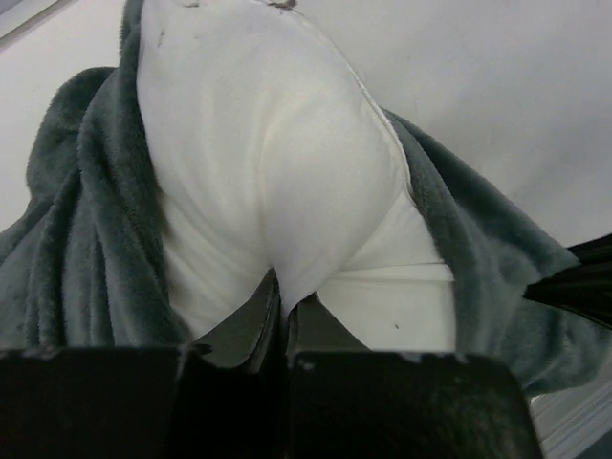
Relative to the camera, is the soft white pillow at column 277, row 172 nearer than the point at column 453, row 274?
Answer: yes
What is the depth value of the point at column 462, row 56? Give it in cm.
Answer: 43.6 cm
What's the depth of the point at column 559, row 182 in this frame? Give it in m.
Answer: 0.435 m
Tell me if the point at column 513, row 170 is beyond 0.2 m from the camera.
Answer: yes
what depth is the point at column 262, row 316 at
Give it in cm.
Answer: 9.6 cm
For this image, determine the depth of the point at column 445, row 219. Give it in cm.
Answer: 18.4 cm
